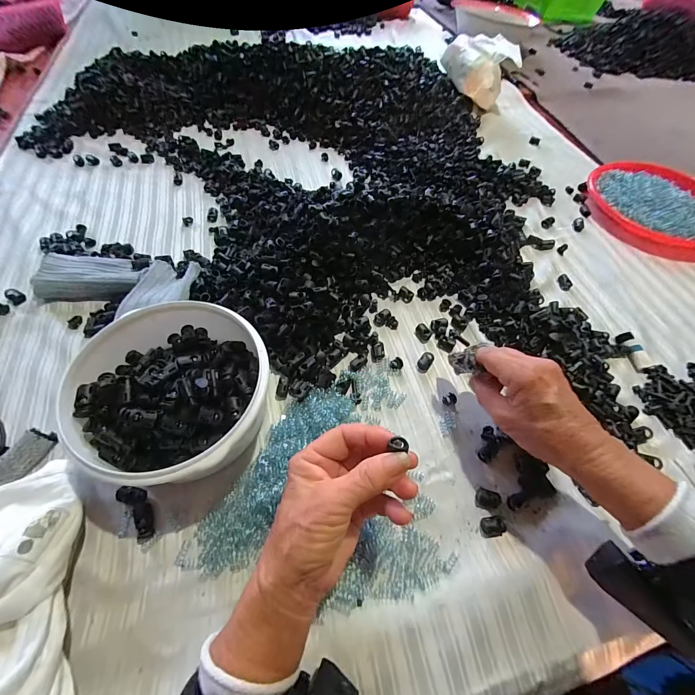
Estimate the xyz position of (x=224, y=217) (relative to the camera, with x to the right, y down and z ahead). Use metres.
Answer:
(-0.184, -0.195, 0.491)

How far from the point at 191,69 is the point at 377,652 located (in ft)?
3.106

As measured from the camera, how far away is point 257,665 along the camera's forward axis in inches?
7.37

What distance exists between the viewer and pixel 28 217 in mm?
487

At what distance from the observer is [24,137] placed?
58.1 cm

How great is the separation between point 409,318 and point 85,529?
37.9cm

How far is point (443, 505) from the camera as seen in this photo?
302mm

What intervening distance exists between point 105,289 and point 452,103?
2.371 ft

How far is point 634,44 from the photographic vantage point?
82.3 centimetres

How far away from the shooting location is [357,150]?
58.6 cm

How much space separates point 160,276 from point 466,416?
39.0 centimetres

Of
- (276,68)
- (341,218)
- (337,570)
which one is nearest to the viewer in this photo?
(337,570)

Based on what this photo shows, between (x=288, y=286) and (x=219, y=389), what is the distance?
14.7 cm

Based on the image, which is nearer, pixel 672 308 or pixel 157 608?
pixel 157 608

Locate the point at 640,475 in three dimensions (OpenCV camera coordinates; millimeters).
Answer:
(202, 88, 227)

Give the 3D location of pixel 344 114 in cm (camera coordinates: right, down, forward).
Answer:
(-0.6, -43.5, 61.4)

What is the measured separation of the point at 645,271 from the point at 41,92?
117.8 centimetres

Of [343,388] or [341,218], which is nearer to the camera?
[343,388]

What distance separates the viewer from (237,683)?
183 millimetres

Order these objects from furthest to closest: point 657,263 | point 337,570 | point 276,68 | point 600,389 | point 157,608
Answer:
point 276,68 > point 657,263 > point 600,389 > point 157,608 > point 337,570

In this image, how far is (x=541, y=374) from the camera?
0.262m

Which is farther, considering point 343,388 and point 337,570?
point 343,388

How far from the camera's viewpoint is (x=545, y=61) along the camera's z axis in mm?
854
